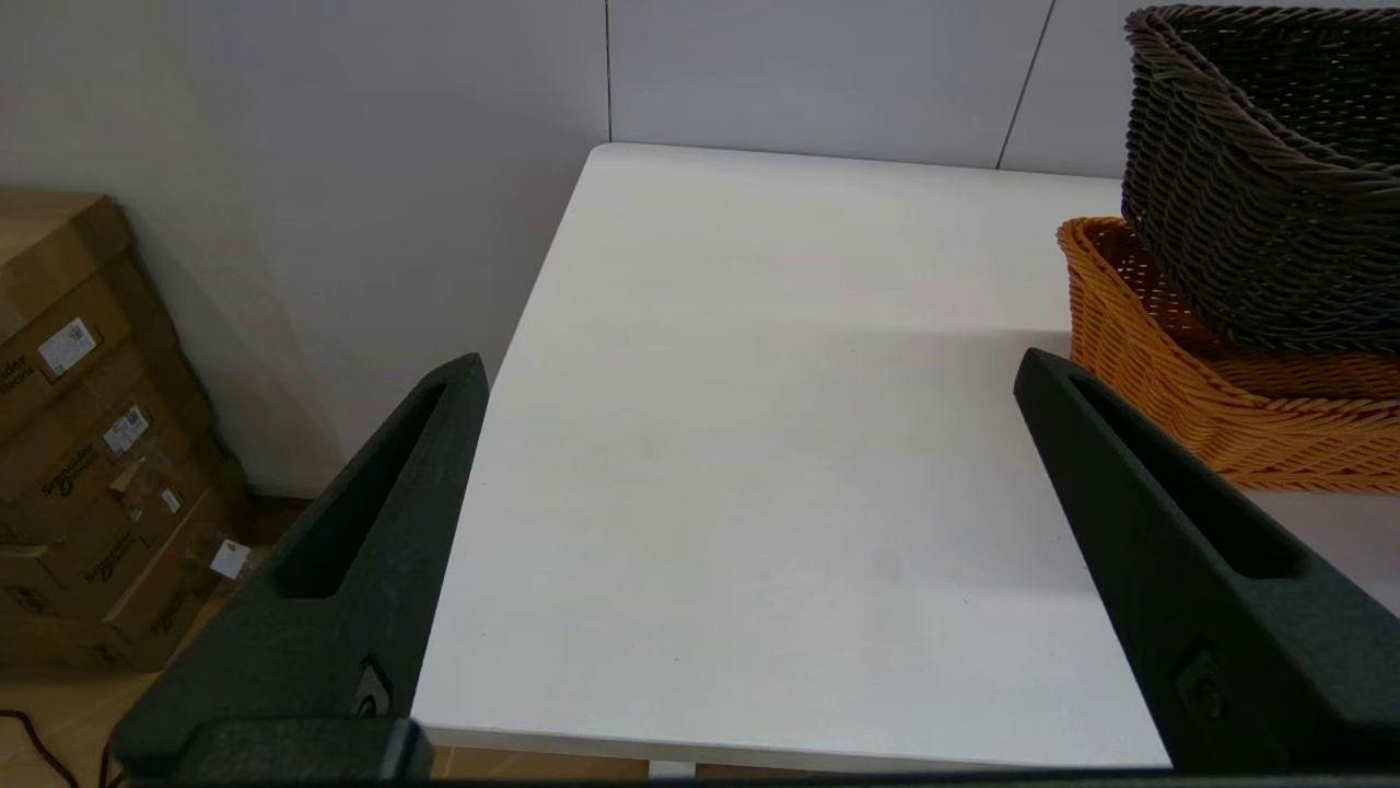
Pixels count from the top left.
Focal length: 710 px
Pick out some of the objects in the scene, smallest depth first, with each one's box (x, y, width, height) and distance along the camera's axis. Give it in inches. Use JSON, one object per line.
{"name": "orange wicker basket", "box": [1059, 218, 341, 275], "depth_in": 13.1}
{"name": "brown cardboard box", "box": [0, 189, 131, 152], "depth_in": 30.0}
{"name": "brown cardboard box", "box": [0, 253, 164, 187], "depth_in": 30.7}
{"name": "brown cardboard box", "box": [0, 351, 212, 193], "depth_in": 31.7}
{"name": "brown cardboard box", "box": [0, 436, 243, 185], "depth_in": 34.5}
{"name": "brown cardboard box", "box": [0, 488, 248, 182], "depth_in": 38.7}

